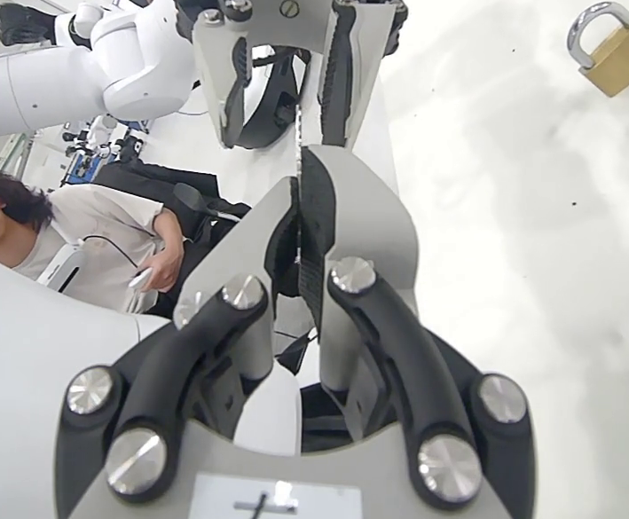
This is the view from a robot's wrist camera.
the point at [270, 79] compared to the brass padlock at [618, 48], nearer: the brass padlock at [618, 48]
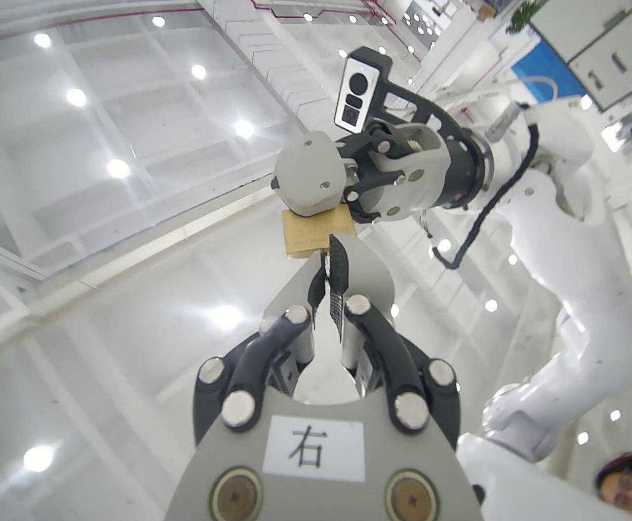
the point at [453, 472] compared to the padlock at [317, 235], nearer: the point at [453, 472]
